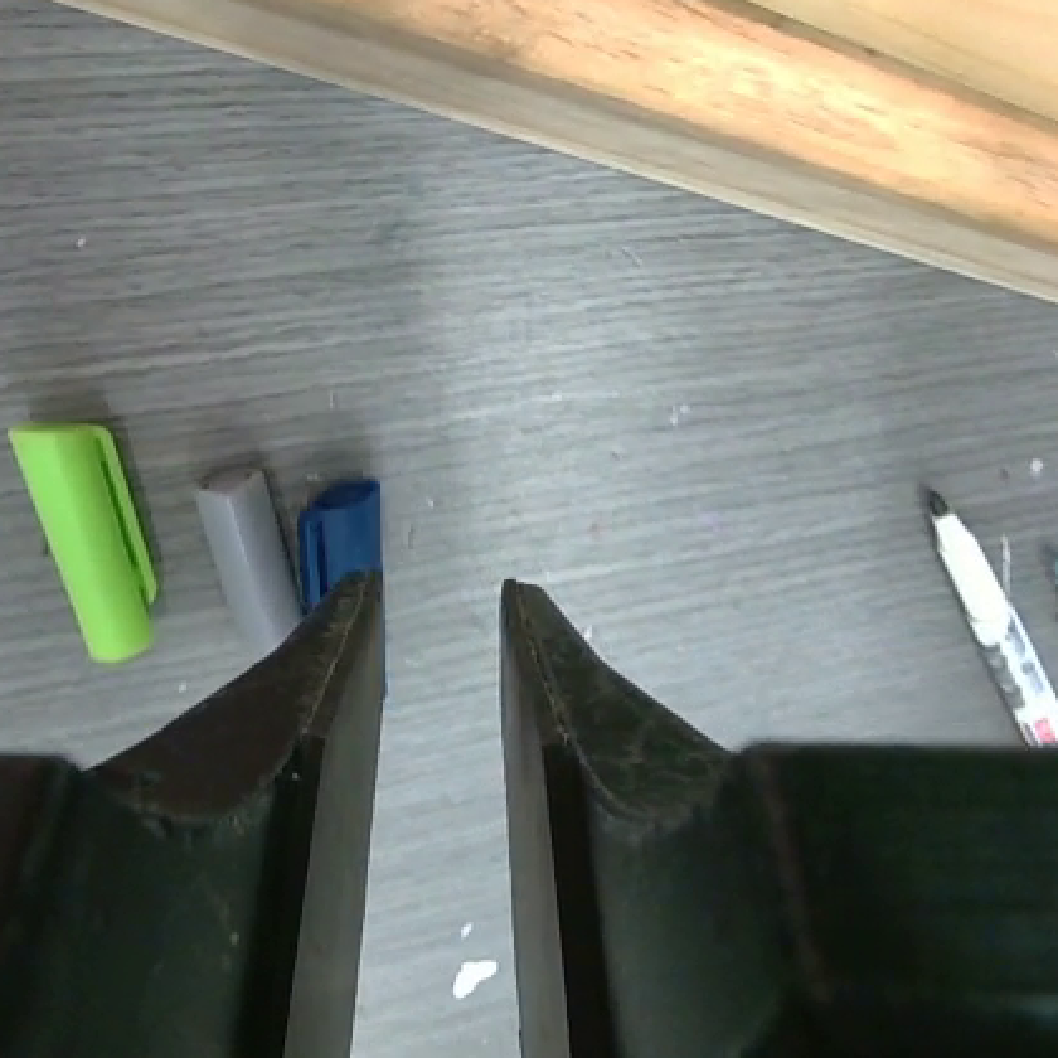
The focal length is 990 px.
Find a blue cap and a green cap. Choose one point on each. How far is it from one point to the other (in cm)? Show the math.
Blue cap: pixel (341, 525), depth ≈ 17.0 cm
Green cap: pixel (74, 469), depth ≈ 15.5 cm
Gap in the image plane ≈ 4.2 cm
Depth gap = 17.0 - 15.5 = 1.5 cm
Straight-line distance = √(gap in the image plane² + depth gap²) = √(4.2² + 1.5²) = 4.5 cm
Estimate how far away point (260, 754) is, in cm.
8.1
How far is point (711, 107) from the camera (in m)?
0.126
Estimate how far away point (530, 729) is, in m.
0.090
